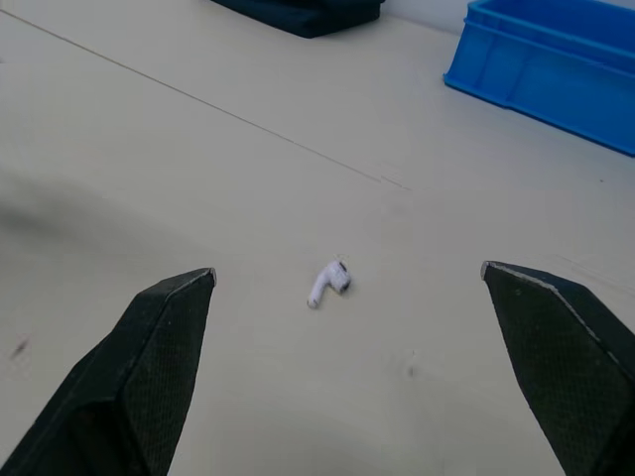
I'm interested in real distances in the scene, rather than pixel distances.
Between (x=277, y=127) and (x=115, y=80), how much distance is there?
0.163 m

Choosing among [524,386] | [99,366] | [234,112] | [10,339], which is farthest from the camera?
[234,112]

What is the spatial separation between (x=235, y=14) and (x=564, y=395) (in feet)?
1.941

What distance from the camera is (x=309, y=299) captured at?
0.207m

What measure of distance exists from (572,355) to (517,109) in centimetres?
42.9

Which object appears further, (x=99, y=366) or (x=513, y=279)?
(x=513, y=279)

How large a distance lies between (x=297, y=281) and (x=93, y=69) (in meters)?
0.315

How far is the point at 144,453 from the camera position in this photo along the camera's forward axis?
0.201ft

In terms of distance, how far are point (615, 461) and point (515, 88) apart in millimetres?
436

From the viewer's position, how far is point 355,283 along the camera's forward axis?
0.221 m

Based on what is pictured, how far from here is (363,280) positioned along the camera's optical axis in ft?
0.732

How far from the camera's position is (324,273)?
0.726 ft

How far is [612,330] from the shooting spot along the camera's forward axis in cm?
6.4

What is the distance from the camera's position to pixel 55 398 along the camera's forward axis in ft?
0.187

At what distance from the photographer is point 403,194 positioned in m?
0.294

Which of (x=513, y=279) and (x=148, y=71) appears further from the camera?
(x=148, y=71)

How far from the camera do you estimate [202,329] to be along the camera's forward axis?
92 mm

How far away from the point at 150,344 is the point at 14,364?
15.1cm

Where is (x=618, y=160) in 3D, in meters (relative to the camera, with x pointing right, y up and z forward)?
(0.302, 0.080, 0.382)

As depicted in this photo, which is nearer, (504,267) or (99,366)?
(99,366)

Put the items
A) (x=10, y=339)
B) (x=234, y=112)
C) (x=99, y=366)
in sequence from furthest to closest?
(x=234, y=112), (x=10, y=339), (x=99, y=366)

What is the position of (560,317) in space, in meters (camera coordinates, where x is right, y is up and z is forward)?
(0.045, -0.015, 0.071)

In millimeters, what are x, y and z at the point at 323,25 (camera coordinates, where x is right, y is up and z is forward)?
(7, 280, 500)
